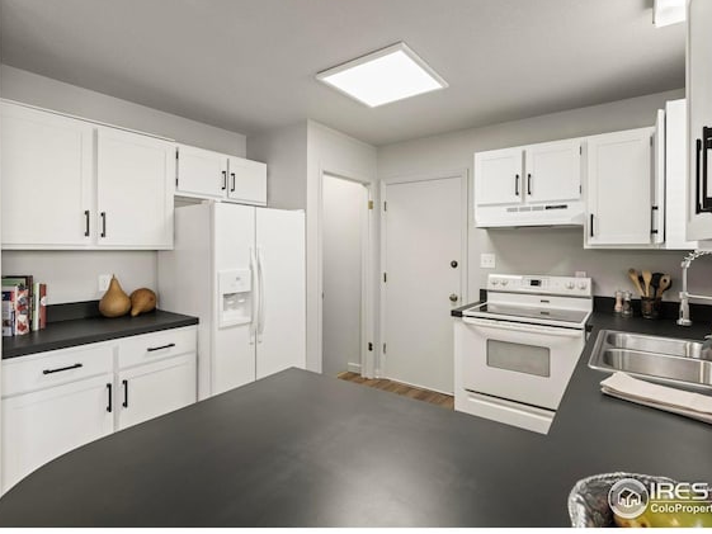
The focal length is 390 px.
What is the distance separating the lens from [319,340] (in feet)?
11.4

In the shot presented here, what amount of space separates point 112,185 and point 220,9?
1323 mm

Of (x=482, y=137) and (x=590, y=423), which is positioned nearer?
(x=590, y=423)

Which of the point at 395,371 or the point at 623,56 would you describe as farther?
the point at 395,371

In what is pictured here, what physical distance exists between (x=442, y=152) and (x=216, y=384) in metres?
2.77

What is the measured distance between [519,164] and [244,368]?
2.48 meters

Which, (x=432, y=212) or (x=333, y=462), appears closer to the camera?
(x=333, y=462)

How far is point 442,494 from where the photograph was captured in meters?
0.70

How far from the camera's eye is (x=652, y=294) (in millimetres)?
2634

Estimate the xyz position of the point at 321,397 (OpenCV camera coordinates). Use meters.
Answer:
(-0.10, 0.40, 1.17)

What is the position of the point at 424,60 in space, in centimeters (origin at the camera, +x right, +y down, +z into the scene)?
(40, -119, 224)

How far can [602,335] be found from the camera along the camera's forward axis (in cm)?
208

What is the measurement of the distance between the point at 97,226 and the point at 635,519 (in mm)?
2810

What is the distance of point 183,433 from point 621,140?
114 inches

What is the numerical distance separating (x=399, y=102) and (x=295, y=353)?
6.81 ft

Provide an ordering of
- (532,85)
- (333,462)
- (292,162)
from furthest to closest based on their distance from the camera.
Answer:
(292,162) > (532,85) > (333,462)

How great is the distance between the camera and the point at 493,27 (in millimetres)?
1922

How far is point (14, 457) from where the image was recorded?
1814mm

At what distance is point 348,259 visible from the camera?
4185 millimetres

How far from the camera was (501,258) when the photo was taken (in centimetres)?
334

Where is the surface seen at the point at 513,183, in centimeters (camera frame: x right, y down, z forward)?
(117, -62, 289)

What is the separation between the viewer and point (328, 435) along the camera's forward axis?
0.93m

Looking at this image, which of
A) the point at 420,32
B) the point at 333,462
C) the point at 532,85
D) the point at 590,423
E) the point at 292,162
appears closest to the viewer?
the point at 333,462
